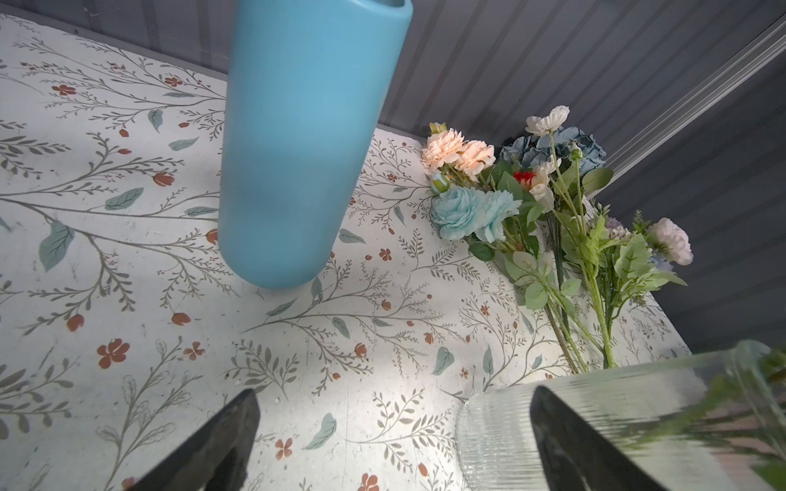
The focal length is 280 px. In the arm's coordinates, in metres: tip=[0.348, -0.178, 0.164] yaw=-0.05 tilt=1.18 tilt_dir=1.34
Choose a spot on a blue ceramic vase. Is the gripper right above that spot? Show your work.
Blue ceramic vase: at (315, 52)
Going straight down, the gripper lands at: (307, 447)
Offset right in the image: about -0.053 m (as if seen from straight overhead; perspective puts the point's pixel right of the landing spot)
Offset up in the image: about 0.106 m
Image right, in the arm's axes = (cos(yaw), sin(yaw)) = (cos(-0.05), sin(-0.05)) = (0.999, -0.050)
Image up, in the arm's axes = (-sin(yaw), cos(yaw)) = (0.050, 0.999)
Move = offset right * image right + offset up * image up = -0.053 * (0.999, -0.050) + 0.106 * (0.050, 0.999) = (-0.048, 0.109) m
Goal = tip + move = (0.348, -0.178) + (-0.048, 0.109) = (0.300, -0.069) m
Length of the move = sqrt((-0.048)^2 + 0.109^2) = 0.119 m
Lined up (within 0.02 m)? 0.119 >= 0.02, so no
